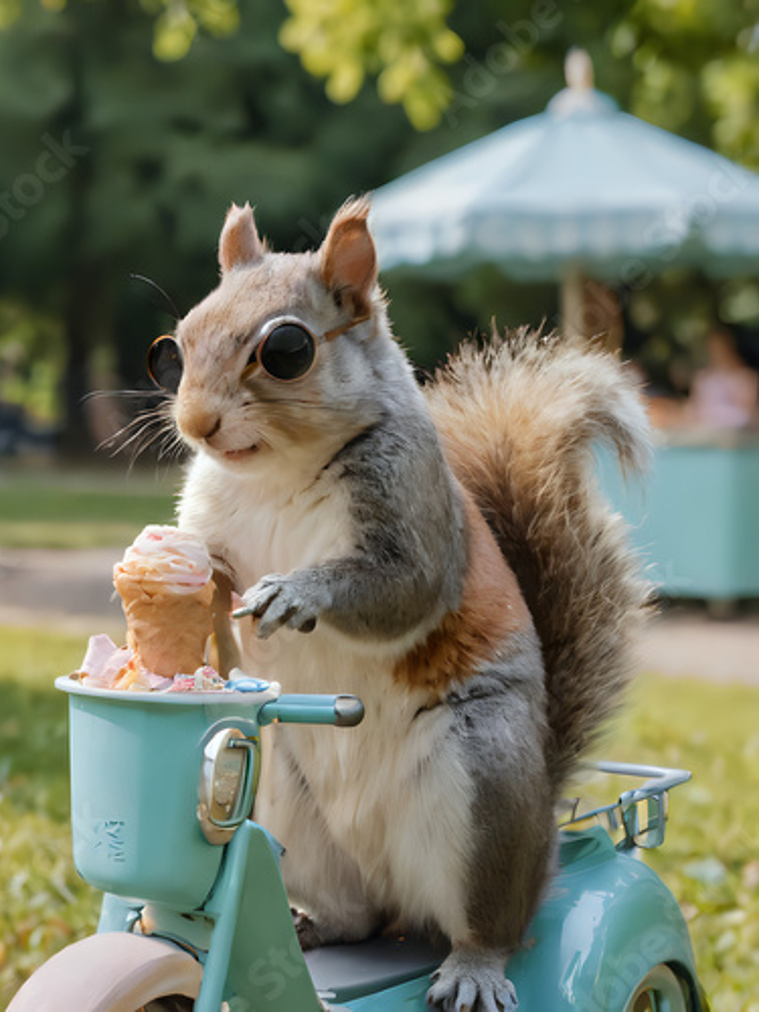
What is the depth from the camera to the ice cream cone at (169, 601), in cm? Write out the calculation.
Opposite edges: (163, 526), (163, 676)
Actual size parallel to the image plane ≈ 18.6 cm
Size in pixels = 676 − 526 = 150 px
Focal length ≈ 1490 px
Distance = focal length × actual size / size in pixels = 1490 × 18.6 / 150 = 184.8 cm
